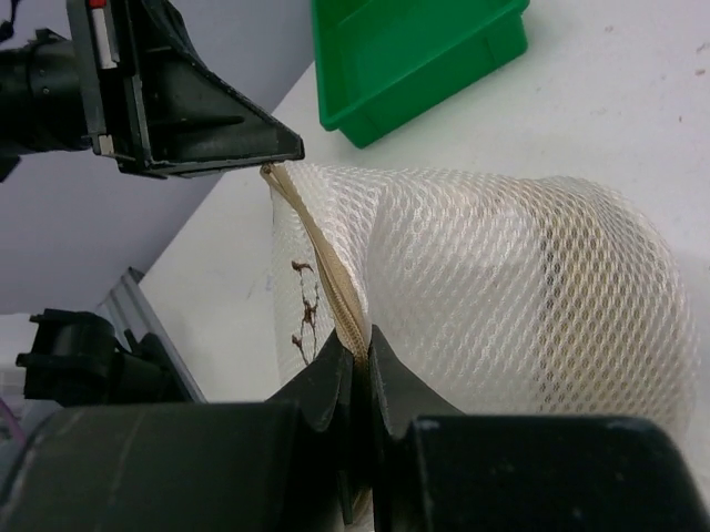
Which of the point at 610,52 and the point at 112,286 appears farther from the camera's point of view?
the point at 112,286

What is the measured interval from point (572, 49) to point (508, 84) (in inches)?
2.62

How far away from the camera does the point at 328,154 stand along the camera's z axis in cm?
57.5

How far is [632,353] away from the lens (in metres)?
0.170

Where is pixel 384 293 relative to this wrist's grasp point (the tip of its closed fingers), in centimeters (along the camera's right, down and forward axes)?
(0.9, -1.1, 1.1)

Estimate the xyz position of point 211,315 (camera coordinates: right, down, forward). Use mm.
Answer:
(-192, 53, 547)

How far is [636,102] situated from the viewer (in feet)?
1.180

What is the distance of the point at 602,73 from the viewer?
393 millimetres

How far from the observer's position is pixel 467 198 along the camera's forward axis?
17.6 centimetres

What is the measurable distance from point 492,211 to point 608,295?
5.6cm

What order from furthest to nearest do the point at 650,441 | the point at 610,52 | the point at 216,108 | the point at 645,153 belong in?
the point at 610,52 > the point at 645,153 > the point at 216,108 > the point at 650,441

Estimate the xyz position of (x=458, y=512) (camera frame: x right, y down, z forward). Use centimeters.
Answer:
(0.6, 1.6, 2.9)

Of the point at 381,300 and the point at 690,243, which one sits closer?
the point at 381,300

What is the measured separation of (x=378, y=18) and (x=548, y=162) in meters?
0.453

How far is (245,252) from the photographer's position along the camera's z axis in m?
0.571

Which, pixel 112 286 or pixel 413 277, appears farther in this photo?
pixel 112 286

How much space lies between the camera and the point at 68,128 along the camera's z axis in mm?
241

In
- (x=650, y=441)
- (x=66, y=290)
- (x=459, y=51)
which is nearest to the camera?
(x=650, y=441)

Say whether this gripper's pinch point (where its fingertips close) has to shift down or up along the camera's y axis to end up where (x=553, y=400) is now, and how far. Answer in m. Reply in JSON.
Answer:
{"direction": "down", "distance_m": 0.031}

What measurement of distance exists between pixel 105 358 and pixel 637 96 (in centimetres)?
54.6

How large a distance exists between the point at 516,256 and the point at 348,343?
8.3 centimetres

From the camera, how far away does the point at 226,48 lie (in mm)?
685

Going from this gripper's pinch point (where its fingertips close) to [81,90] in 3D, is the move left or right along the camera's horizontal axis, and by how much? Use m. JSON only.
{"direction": "left", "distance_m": 0.141}

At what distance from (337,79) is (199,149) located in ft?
1.372

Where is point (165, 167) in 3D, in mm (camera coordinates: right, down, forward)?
(-111, -59, 243)

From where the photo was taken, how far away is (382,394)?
8.6cm

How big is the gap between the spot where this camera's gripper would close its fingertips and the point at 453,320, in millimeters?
39
